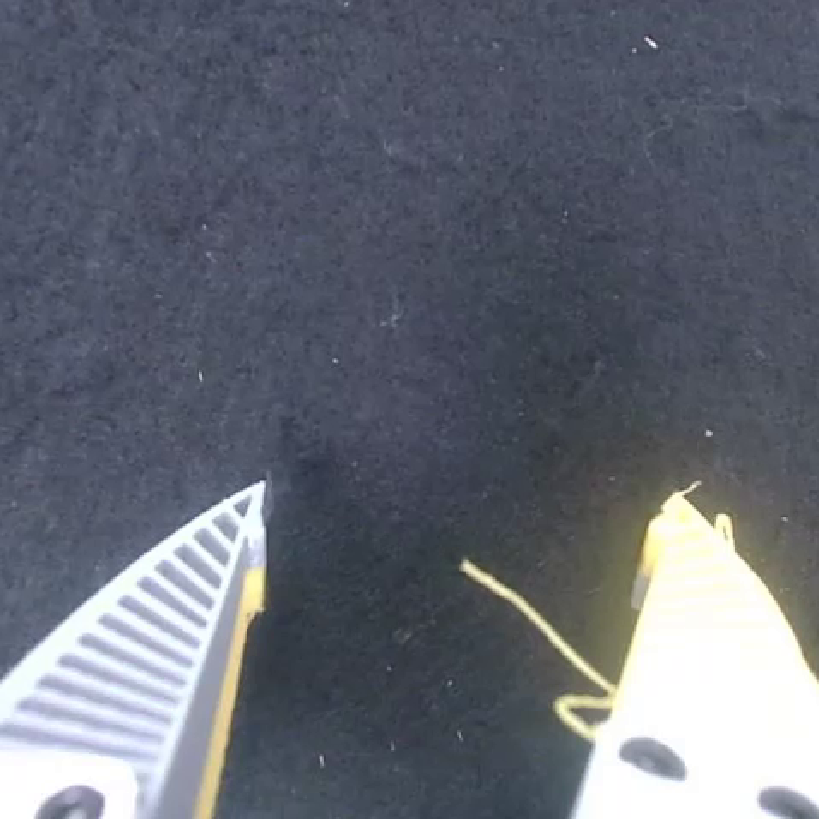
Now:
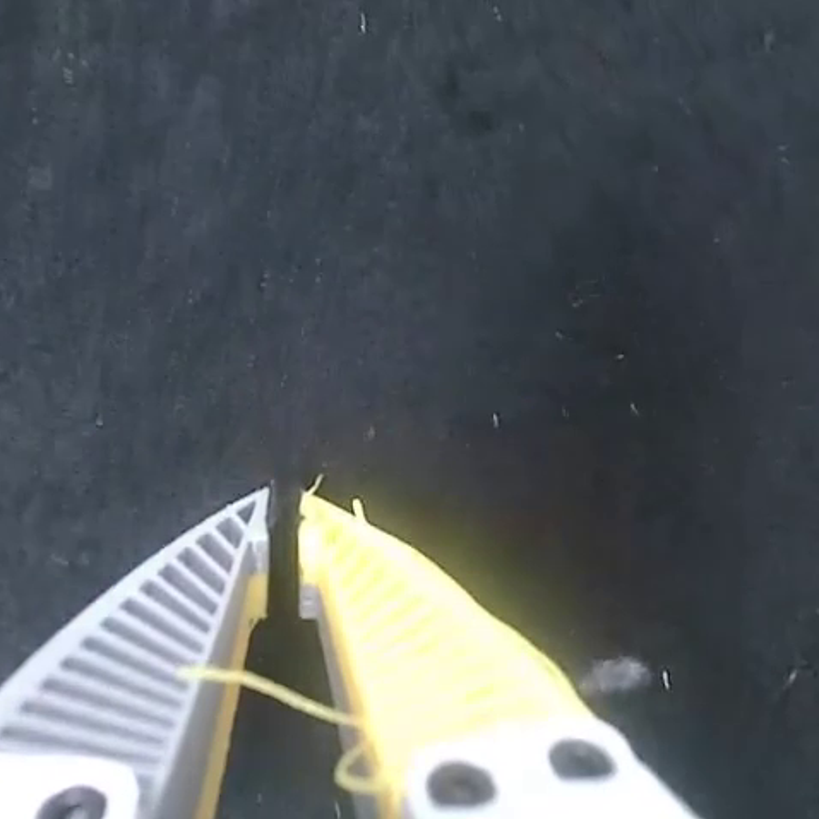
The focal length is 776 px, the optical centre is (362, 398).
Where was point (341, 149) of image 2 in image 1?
[177, 489]
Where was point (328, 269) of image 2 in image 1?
hidden
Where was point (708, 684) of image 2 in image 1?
out of view
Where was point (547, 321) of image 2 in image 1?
[374, 652]
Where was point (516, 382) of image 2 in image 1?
[341, 718]
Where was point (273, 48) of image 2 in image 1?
[114, 391]
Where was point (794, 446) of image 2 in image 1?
hidden
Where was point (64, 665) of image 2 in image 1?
on the gripper
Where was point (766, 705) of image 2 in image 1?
out of view
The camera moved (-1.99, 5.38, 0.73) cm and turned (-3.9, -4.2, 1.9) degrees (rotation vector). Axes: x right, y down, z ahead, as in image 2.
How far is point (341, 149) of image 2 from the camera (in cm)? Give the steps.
Match in image 1: (177, 489)
Lens distortion: small
With the camera's turn undone = (177, 489) rotated by (3.9, 4.2, -1.9) degrees = (239, 440)
Parallax in y = 440 - 149 = 291 px
Pixels from centre = 440 - 398 = 42 px
Depth = (focal length × move down - pixels from centre × move ahead) / parallax = (776 × 5.38 - 42 × 0.73) / 291 = (4174.88 - 30.66) / 291 = 4144.22 / 291 = 14.2 cm
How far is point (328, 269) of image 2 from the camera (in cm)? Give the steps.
Match in image 1: hidden, so can't triangulate
Depth ≈ 14.1 cm
